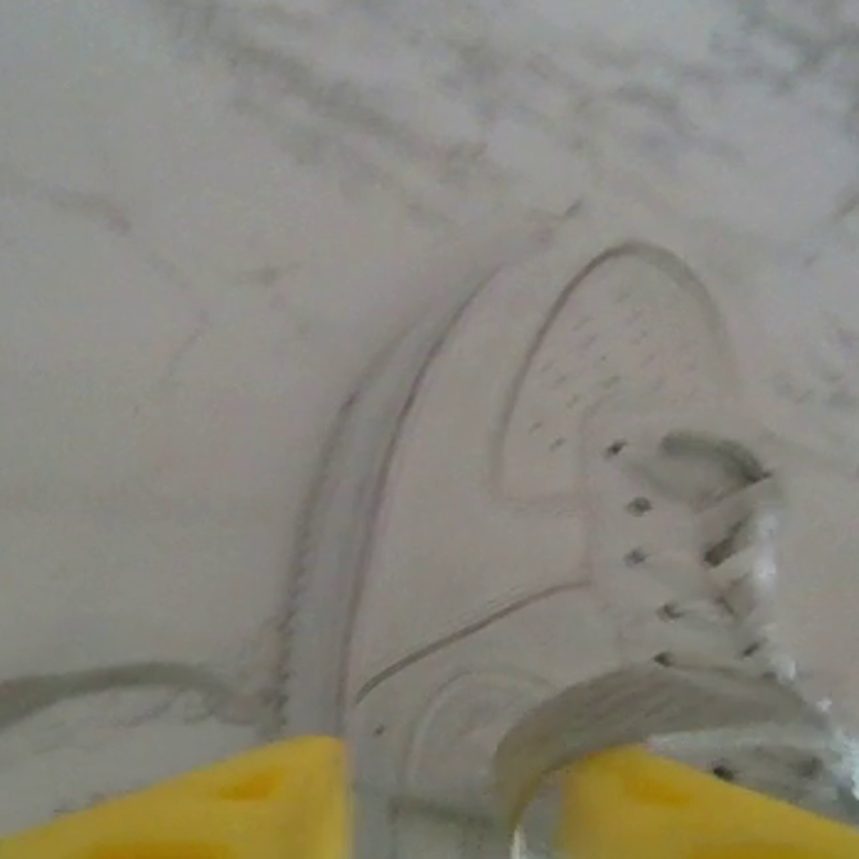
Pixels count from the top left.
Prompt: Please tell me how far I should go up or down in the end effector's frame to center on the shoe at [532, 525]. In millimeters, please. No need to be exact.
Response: 29 millimeters down

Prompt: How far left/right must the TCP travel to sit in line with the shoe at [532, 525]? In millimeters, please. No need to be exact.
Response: 15 millimeters to the right

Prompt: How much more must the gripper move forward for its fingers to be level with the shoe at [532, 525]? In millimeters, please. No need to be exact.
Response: 98 millimeters

